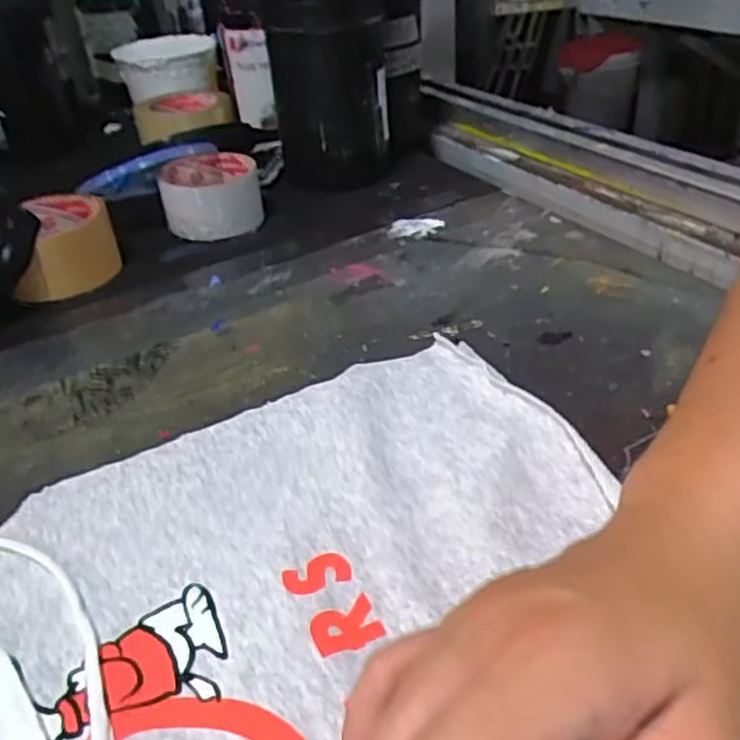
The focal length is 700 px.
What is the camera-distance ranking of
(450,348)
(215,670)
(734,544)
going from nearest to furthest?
(734,544) < (215,670) < (450,348)

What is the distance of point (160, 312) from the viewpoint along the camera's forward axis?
0.492 meters

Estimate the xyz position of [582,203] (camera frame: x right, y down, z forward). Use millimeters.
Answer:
(181, -142, 597)

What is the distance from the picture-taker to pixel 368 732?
193 millimetres

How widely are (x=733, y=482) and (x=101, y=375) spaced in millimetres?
354

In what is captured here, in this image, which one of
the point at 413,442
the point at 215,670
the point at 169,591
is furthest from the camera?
the point at 413,442

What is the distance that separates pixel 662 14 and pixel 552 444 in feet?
4.157

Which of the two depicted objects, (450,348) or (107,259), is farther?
(107,259)

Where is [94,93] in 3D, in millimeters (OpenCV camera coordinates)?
(-394, -396, 1002)

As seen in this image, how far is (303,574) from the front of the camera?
29.0 centimetres

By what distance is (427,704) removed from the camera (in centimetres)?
18.0

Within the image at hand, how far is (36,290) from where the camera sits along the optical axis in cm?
51.4

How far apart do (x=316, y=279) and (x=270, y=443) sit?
192 mm

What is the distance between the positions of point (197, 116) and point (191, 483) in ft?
1.799

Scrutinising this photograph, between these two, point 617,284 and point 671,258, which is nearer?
point 617,284

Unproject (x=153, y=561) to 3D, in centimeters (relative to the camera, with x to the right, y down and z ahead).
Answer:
(-9.4, 8.3, 30.4)

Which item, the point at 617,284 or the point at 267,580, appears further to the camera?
the point at 617,284

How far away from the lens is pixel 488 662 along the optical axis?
178 mm

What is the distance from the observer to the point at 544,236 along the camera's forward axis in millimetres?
551

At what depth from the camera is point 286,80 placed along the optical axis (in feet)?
2.000

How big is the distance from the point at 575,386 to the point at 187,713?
0.850 feet

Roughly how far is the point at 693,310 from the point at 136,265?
411 mm

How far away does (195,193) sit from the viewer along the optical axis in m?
0.557
